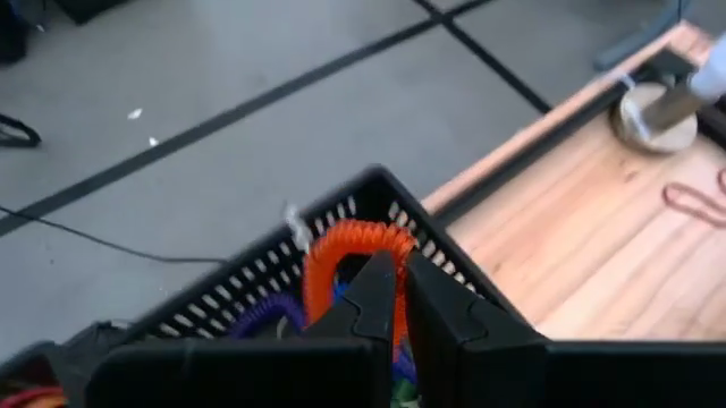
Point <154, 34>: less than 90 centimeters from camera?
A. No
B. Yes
A
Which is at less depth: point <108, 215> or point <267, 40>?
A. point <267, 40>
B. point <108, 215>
B
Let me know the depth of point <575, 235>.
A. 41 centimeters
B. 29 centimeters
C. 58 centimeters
A
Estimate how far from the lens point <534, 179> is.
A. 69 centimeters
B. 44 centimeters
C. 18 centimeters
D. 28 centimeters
B
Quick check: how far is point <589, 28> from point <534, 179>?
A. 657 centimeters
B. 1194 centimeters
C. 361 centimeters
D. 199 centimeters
D
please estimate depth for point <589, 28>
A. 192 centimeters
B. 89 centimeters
A
